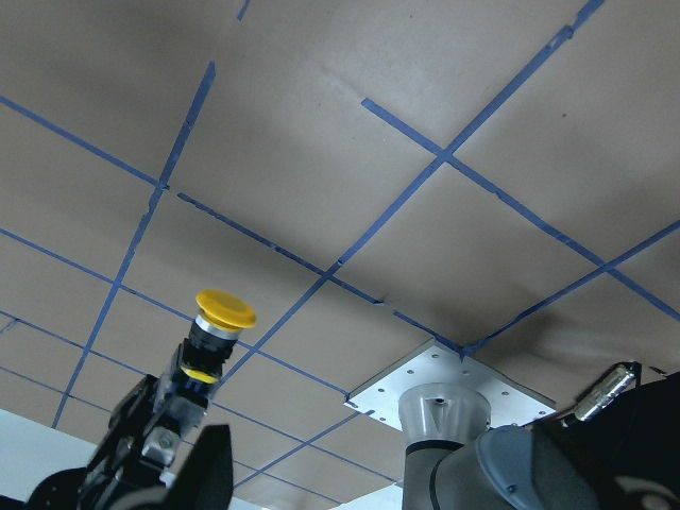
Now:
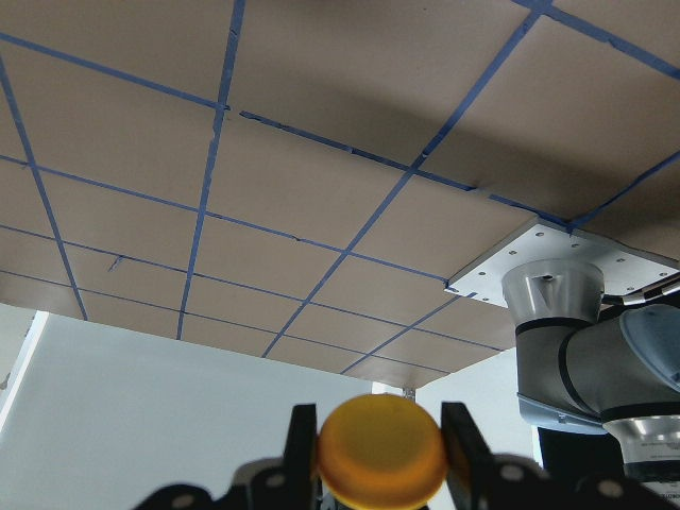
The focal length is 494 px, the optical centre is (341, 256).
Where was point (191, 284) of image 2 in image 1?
[85, 362]
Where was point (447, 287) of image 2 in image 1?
[347, 401]
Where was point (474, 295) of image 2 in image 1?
[372, 413]
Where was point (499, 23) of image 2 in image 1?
[412, 161]
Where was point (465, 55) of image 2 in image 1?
[383, 182]
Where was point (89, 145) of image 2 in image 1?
[20, 197]
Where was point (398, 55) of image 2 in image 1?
[327, 171]
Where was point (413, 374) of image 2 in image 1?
[303, 501]
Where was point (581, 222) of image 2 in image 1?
[472, 350]
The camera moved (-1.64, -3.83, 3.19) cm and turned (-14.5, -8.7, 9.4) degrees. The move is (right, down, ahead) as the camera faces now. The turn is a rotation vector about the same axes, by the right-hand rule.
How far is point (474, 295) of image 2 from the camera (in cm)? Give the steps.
Match in image 1: (372, 413)
Lens distortion: small
With the camera's turn undone = (372, 413) rotated by (14.5, 8.7, -9.4) degrees = (460, 272)
Parallax in y = 272 − 295 = -23 px
Pixels from centre = 272 − 256 = 16 px
Depth = (focal length × move down − pixels from centre × move ahead) / parallax = (494 × (-3.83) − 16 × 3.19) / (-23) = (-1892.02 − 51.04) / (-23) = -1943.06 / (-23) = 84.5 cm
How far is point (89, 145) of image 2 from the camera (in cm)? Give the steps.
Match in image 1: (20, 197)
Lens distortion: small
With the camera's turn undone = (20, 197) rotated by (14.5, 8.7, -9.4) degrees = (90, 122)
Parallax in y = 122 − 145 = -23 px
Pixels from centre = 122 − 256 = -134 px
Depth = (focal length × move down − pixels from centre × move ahead) / parallax = (494 × (-3.83) − (-134) × 3.19) / (-23) = (-1892.02 − (-427.46)) / (-23) = -1464.56 / (-23) = 63.7 cm
